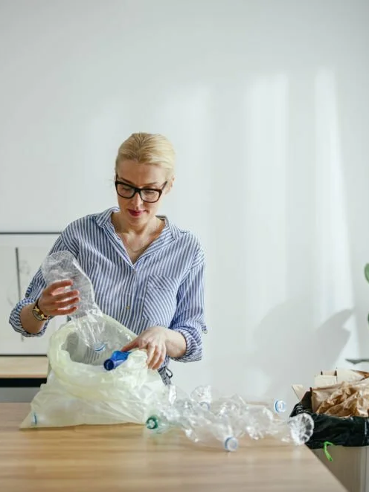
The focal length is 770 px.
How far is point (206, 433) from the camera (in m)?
1.948
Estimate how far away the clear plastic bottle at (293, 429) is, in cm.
198.5
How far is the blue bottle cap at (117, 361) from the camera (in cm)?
209.6
